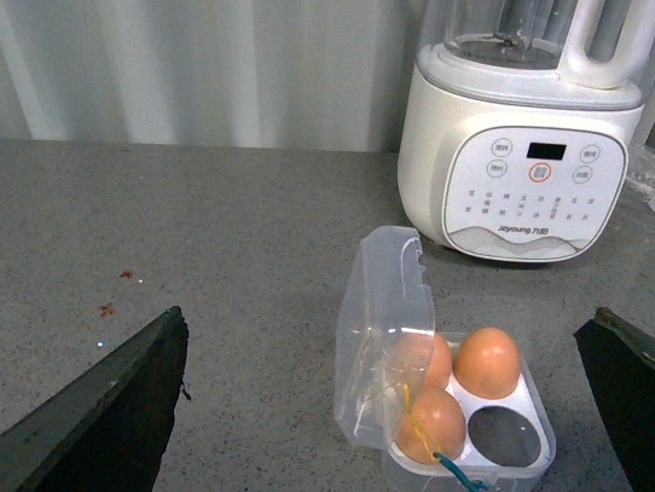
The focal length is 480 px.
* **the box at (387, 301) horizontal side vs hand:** right
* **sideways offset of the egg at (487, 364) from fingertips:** right: 8.7 cm
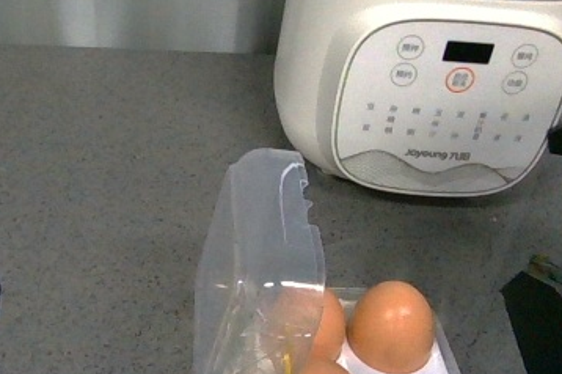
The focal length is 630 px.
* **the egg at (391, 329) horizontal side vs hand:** right
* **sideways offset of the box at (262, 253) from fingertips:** right: 1.5 cm
